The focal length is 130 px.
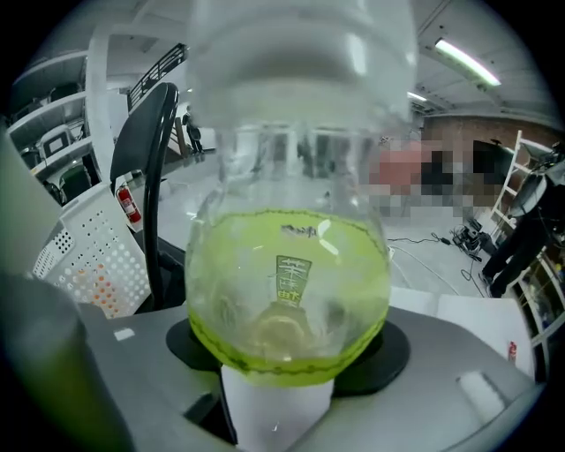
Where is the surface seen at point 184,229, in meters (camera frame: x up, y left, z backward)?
(-0.002, 0.859, -1.024)

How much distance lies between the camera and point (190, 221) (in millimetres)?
1127

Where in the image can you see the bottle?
[288, 292]

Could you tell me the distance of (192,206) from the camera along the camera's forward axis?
53.57 inches

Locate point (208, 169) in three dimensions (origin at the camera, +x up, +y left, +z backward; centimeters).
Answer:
(120.7, 146.3, -232.1)

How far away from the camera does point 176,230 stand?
1009mm

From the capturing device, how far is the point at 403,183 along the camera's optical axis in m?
1.045

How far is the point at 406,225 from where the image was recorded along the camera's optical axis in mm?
1090

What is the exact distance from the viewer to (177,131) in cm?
267.7

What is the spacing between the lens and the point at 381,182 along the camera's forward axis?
115.6 cm

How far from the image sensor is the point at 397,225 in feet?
3.568
